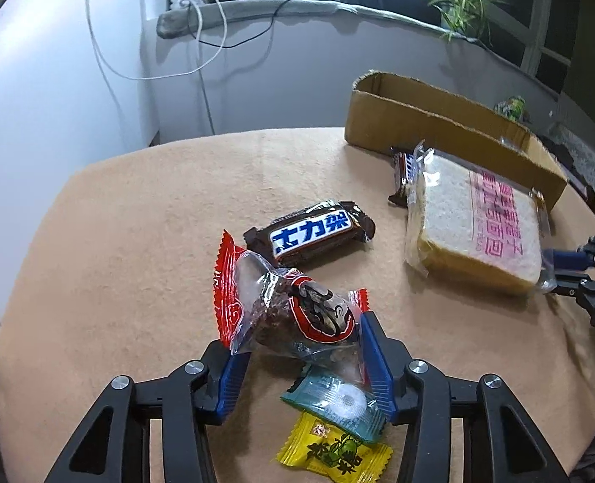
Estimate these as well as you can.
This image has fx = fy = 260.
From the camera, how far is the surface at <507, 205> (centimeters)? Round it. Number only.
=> 14
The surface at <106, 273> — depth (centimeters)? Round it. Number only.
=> 14
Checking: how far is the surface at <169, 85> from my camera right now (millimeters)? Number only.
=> 511
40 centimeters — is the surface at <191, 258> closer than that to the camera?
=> Yes
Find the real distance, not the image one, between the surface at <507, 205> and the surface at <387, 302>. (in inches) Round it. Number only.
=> 4
